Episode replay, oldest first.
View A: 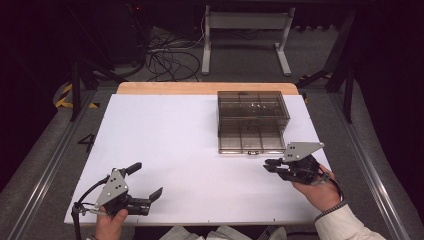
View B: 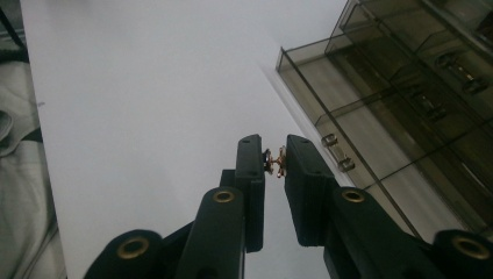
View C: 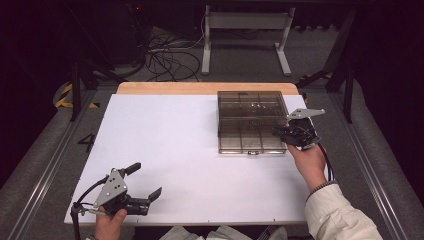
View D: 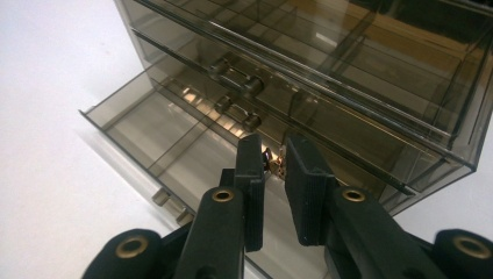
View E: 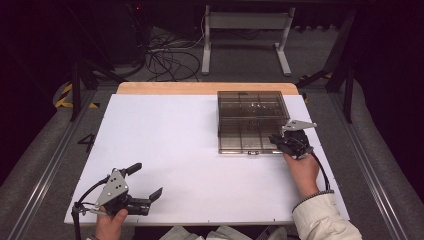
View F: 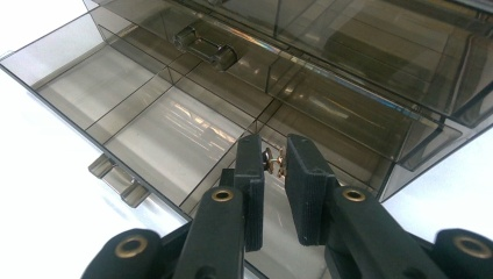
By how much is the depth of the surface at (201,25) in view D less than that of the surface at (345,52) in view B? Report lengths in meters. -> 0.117 meters
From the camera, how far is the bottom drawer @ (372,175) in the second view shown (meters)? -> 0.188 meters
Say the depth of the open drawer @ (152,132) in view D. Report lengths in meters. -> 0.226 meters
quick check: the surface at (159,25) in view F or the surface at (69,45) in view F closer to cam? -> The surface at (159,25) in view F
